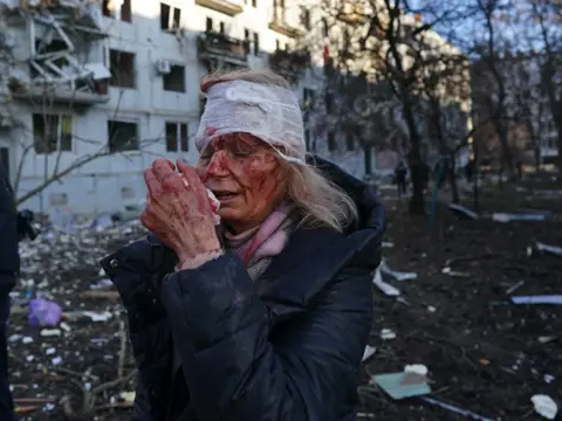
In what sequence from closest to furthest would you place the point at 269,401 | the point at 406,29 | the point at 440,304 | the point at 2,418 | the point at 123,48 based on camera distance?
the point at 269,401 < the point at 2,418 < the point at 123,48 < the point at 440,304 < the point at 406,29

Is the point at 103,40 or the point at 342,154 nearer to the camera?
the point at 103,40

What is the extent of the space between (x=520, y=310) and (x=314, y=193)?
6.42 metres

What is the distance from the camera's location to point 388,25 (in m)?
13.6

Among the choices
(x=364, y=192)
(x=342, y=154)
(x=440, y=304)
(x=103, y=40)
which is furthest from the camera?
(x=342, y=154)

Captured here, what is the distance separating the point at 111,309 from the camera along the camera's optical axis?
691cm

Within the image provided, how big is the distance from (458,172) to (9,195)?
22.9 meters

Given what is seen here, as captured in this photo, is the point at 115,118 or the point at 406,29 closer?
the point at 115,118

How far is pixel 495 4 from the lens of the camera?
13.2 meters

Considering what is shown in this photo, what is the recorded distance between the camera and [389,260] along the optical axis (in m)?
10.4

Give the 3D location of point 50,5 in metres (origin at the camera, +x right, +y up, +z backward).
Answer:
(-2.82, 2.52, -6.74)

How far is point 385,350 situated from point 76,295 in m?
4.23

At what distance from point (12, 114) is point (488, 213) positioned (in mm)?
13554

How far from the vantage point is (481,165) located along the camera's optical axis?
37403 mm

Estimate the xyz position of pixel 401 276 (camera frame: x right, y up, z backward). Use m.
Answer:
(1.89, -1.05, -8.91)

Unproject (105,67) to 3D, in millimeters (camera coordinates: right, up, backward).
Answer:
(-1923, 1576, -6065)

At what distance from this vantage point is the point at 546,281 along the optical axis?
8.41 m

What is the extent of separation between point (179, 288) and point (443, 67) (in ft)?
48.4

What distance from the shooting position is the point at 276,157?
1526 mm

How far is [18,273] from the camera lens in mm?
3178

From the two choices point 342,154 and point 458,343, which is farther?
point 342,154

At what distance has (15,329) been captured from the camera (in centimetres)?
601

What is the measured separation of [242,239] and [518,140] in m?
55.8
